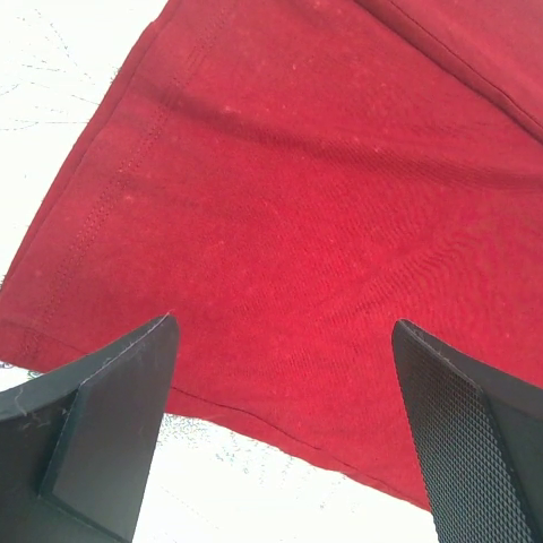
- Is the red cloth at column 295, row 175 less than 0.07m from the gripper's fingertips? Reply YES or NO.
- NO.
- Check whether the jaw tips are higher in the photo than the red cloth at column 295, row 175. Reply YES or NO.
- NO.
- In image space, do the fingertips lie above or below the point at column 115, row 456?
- Above.
